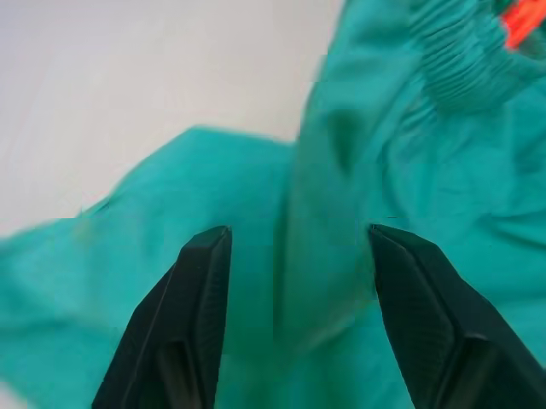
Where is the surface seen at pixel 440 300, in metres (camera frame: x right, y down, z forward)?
(0.033, 0.018, 0.064)

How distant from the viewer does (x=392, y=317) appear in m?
0.08

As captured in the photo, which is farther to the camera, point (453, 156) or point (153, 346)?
point (453, 156)

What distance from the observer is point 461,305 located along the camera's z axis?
0.208 feet

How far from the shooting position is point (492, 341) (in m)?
0.06

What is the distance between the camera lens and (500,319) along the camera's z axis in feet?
0.20

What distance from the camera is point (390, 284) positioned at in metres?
0.08

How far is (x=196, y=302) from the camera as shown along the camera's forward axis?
6.7 cm

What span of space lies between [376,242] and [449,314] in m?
0.03

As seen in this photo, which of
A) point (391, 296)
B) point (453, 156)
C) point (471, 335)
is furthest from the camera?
point (453, 156)

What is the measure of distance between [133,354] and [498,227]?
6.04 inches

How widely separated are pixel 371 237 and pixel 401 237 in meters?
0.01

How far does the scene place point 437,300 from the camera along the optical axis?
0.07 meters

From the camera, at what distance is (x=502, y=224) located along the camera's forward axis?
146 millimetres

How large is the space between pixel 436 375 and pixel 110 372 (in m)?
0.06

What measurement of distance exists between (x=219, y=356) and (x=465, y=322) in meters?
0.05

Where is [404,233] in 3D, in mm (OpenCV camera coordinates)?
(35, 7, 87)

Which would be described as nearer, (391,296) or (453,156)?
(391,296)

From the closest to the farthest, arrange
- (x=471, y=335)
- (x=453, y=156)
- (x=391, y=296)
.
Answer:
1. (x=471, y=335)
2. (x=391, y=296)
3. (x=453, y=156)

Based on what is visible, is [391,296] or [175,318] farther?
[391,296]

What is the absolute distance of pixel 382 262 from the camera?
8.9cm

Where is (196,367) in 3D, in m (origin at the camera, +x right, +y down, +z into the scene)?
(-0.015, 0.032, 0.066)
